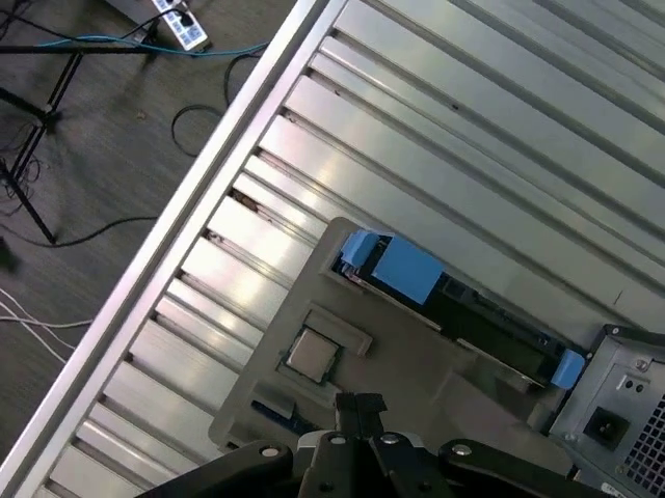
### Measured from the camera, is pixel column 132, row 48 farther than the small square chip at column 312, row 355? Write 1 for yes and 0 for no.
1

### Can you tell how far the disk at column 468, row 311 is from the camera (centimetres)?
It's 18 centimetres away.

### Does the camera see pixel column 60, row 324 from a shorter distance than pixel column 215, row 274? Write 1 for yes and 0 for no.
0

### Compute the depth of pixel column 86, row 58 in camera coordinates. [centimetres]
The depth is 118 centimetres.

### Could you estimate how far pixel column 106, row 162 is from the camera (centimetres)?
About 118 centimetres from the camera.

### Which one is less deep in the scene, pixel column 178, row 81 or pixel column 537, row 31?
Pixel column 537, row 31 is closest.

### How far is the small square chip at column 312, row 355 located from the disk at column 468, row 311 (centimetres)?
Looks like 16 centimetres.

